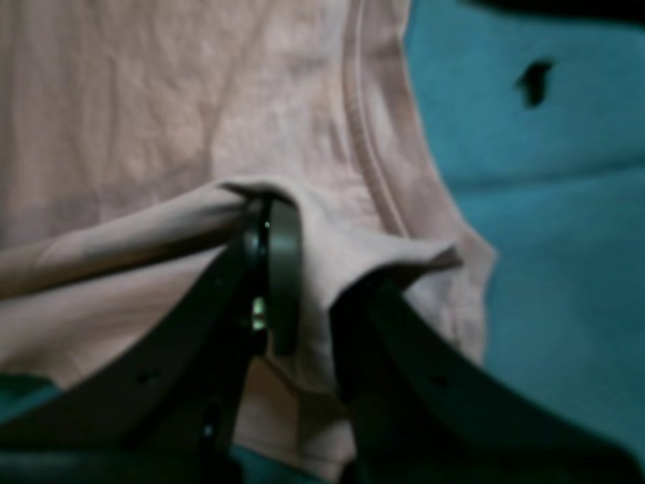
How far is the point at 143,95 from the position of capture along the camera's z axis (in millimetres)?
193

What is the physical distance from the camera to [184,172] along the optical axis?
18.1cm

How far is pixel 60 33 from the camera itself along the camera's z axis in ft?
0.69

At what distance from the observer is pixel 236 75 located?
0.18m

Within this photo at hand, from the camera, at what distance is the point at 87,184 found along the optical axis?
0.20m

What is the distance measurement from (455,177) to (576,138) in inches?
1.78

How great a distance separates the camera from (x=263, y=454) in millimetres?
141

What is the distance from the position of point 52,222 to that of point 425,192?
0.20 metres

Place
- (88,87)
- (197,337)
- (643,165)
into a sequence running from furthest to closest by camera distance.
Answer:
1. (88,87)
2. (643,165)
3. (197,337)

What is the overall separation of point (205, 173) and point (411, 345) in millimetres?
142

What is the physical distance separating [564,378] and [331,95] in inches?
5.77

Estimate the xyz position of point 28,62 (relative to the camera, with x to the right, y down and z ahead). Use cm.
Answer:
(-18.4, -11.2, 21.5)

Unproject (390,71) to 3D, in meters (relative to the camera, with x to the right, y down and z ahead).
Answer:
(0.030, -0.075, 0.165)

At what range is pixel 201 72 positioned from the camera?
0.616 ft

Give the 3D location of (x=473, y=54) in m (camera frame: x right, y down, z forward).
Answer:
(0.063, -0.079, 0.160)

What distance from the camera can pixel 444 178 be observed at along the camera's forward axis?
156 mm

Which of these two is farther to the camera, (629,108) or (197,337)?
(629,108)

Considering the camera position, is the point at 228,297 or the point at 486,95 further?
the point at 486,95

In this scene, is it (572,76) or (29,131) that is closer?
(572,76)

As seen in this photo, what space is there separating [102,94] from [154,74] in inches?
1.37

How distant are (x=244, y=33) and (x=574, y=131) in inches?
6.08

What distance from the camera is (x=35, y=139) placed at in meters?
0.21

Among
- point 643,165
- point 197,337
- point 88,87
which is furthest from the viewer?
point 88,87
